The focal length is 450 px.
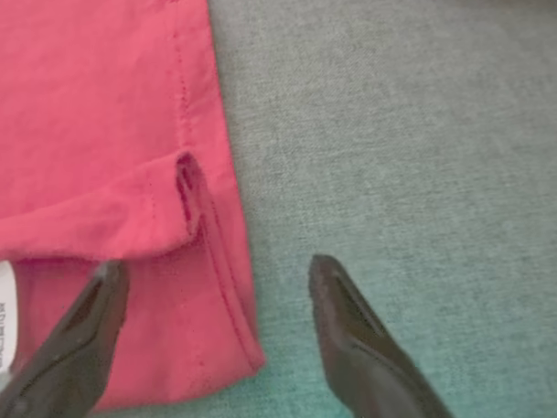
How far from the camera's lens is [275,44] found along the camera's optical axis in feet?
0.581

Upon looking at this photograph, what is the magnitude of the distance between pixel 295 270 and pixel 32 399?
0.281ft

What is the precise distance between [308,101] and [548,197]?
3.16 inches

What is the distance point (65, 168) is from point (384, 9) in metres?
0.136

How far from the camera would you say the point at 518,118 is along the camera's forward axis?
0.162 m

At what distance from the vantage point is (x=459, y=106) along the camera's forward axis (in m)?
0.164

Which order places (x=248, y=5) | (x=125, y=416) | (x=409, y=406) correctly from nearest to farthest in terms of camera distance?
1. (x=409, y=406)
2. (x=125, y=416)
3. (x=248, y=5)

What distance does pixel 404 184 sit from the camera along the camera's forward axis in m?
0.150

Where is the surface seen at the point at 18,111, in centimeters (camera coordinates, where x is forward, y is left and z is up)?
(16.2, 10.0, 3.8)

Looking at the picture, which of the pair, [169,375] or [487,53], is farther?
[487,53]

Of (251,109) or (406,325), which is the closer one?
(406,325)

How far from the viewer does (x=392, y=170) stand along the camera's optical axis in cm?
15.2

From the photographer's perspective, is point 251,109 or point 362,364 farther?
point 251,109

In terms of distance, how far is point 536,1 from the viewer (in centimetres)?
18.9

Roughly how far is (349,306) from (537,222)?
8.3 cm

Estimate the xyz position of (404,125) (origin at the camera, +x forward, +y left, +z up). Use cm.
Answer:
(16.0, -4.1, 2.8)

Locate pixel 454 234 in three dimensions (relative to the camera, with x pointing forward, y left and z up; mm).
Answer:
(143, -52, -8)

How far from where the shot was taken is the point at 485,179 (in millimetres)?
151

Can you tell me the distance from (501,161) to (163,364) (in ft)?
0.400

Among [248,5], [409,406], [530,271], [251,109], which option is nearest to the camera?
[409,406]

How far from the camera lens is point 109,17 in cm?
18.6

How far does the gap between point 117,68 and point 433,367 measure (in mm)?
150

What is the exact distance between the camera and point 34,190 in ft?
0.479
